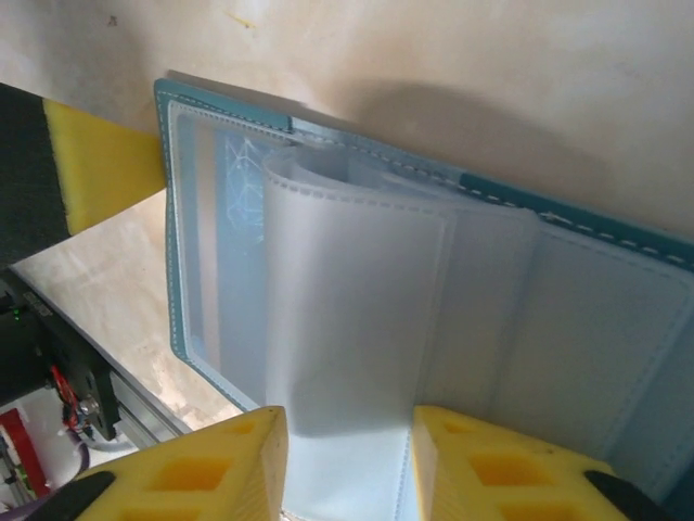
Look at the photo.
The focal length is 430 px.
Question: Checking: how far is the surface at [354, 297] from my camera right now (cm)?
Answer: About 8.1 centimetres from the camera.

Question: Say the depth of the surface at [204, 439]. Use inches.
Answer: 2.9 inches, roughly.

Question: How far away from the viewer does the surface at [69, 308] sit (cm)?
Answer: Its depth is about 28.1 centimetres.

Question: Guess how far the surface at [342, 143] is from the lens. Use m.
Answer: That's 0.092 metres.

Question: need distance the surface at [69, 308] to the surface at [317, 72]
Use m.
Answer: ~0.268 metres

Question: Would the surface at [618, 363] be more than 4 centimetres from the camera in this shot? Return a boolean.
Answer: true

